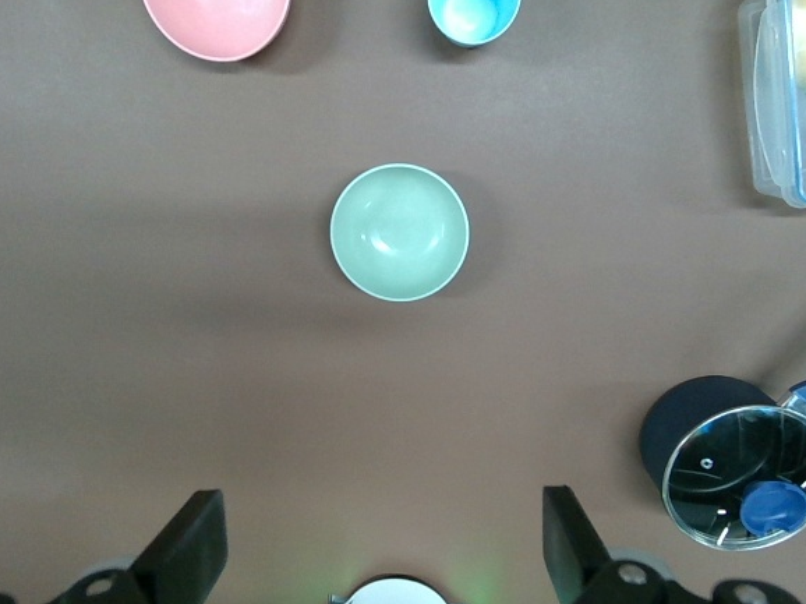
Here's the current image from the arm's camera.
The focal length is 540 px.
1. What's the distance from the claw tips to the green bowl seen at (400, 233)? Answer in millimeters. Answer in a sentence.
Distance from the claw tips to the green bowl is estimated at 424 mm.
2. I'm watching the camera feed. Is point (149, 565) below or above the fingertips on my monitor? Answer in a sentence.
Point (149, 565) appears below the fingertips in the camera image.
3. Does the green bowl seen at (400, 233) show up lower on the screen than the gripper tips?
No.
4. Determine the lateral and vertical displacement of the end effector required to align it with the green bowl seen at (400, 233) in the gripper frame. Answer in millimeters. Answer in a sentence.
Aligning the claw with the green bowl seen at (400, 233) in the tool frame takes 7 mm to the left and 80 mm up.
